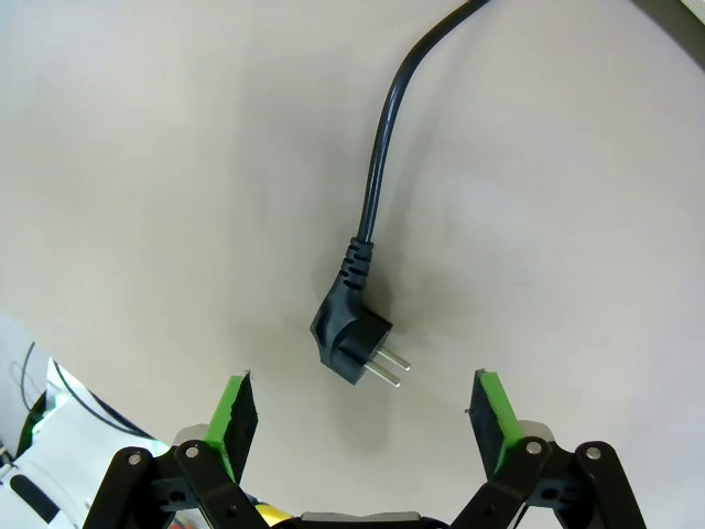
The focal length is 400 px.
the spot at <411, 319> distance from lens: 0.207 metres
more distant: the spot at <269, 467> or the spot at <559, 405>: the spot at <269, 467>
direct distance the spot at <299, 60>–the spot at <246, 123>: 0.043 metres
far object the spot at <246, 123> vs the spot at <304, 463>: the spot at <304, 463>
the spot at <537, 319> ↔ the spot at <269, 467> distance: 0.193 metres
